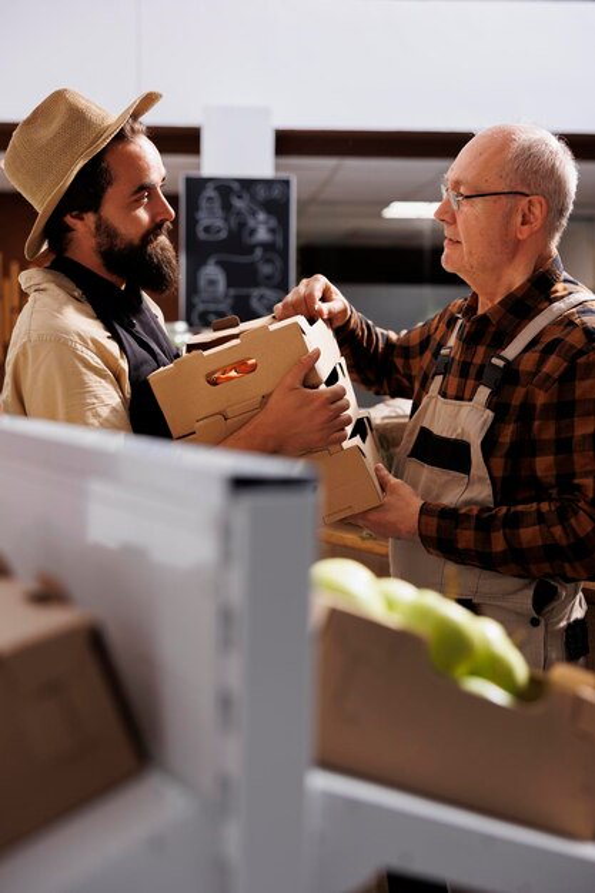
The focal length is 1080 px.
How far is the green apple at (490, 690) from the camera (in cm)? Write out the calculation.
Edge pixels: (460, 679), (515, 702)
True span ≈ 5.8 cm
Span in the image = √((515 − 460)² + (702 − 679)²) = 60 px
Depth = focal length × true span ÷ span in the image = 1080 × 5.8 ÷ 60 = 104.4 cm
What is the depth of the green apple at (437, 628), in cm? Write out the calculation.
Edge pixels: (405, 606), (471, 656)
True span ≈ 8.3 cm
Span in the image = √((471 − 405)² + (656 − 606)²) = 83 px
Depth = focal length × true span ÷ span in the image = 1080 × 8.3 ÷ 83 = 108.0 cm
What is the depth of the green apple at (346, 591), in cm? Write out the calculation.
Edge pixels: (311, 572), (387, 609)
True span ≈ 8.7 cm
Span in the image = √((387 − 311)² + (609 − 572)²) = 85 px
Depth = focal length × true span ÷ span in the image = 1080 × 8.7 ÷ 85 = 110.5 cm
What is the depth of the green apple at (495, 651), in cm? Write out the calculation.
Edge pixels: (475, 617), (522, 693)
True span ≈ 9.1 cm
Span in the image = √((522 − 475)² + (693 − 617)²) = 89 px
Depth = focal length × true span ÷ span in the image = 1080 × 9.1 ÷ 89 = 110.4 cm
